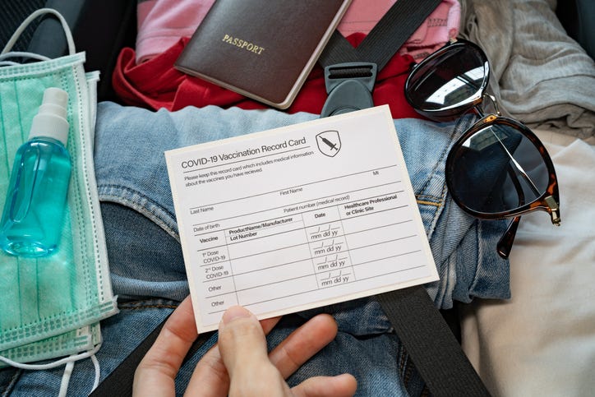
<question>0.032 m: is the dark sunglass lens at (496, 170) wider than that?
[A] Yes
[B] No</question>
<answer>A</answer>
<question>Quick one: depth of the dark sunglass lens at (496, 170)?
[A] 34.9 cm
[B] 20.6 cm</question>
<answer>A</answer>
